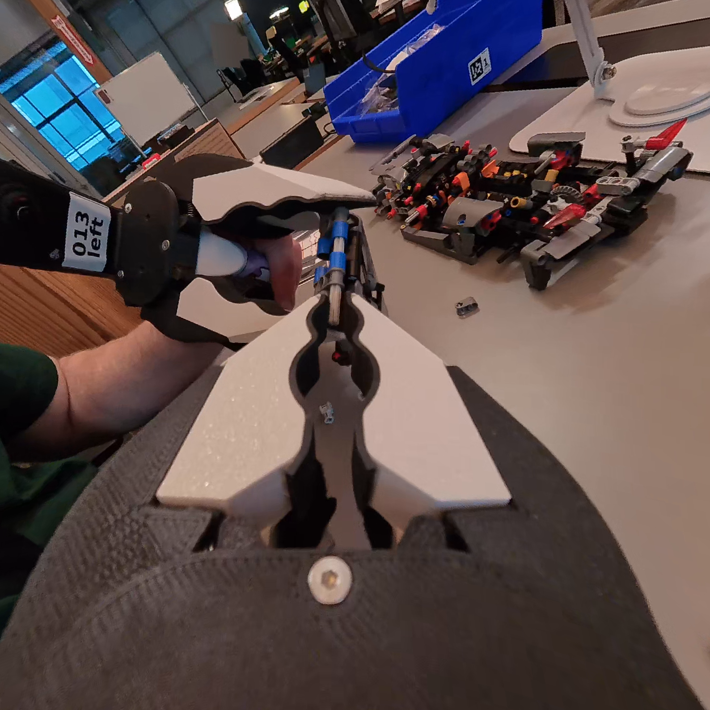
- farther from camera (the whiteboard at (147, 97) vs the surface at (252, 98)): The whiteboard at (147, 97).
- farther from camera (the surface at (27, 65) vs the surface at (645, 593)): The surface at (27, 65).
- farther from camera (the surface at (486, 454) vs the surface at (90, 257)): The surface at (90, 257).
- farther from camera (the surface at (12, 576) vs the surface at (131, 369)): The surface at (131, 369).
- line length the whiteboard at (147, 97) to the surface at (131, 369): 189.5 inches.
